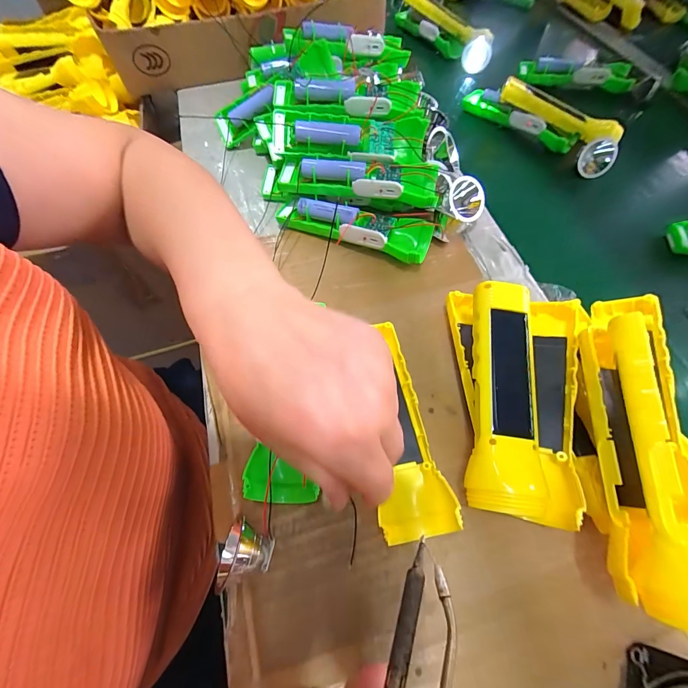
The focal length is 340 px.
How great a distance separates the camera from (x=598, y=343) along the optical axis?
9.91 inches

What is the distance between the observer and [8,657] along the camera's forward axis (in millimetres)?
145

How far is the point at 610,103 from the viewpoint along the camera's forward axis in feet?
1.75

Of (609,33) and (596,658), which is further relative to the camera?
(609,33)

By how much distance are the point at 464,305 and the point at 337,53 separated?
15.05 inches

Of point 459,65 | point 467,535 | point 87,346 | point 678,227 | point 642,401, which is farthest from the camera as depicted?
point 459,65

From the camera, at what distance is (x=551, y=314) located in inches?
11.02

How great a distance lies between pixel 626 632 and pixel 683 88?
727mm

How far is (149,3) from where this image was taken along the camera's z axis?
494 millimetres

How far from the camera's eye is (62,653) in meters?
0.16

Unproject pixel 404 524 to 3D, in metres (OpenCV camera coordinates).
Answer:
(0.041, 0.122, 0.228)

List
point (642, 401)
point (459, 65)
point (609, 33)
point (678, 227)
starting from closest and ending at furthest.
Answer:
point (642, 401), point (678, 227), point (459, 65), point (609, 33)

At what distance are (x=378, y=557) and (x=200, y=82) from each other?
675 millimetres

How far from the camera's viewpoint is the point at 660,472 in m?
0.18

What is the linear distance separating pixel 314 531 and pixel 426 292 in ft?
0.76

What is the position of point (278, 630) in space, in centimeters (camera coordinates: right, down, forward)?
(-4.1, 18.0, 21.1)

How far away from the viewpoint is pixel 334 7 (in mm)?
514

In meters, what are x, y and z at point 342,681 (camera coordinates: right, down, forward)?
(-0.001, 0.197, 0.197)

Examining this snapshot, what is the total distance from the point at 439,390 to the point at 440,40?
0.63 m

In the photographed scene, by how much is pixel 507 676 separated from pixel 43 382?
313 millimetres

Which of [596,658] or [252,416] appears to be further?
[596,658]

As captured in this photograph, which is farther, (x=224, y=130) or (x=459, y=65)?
(x=459, y=65)

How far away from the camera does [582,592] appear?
21.8 cm
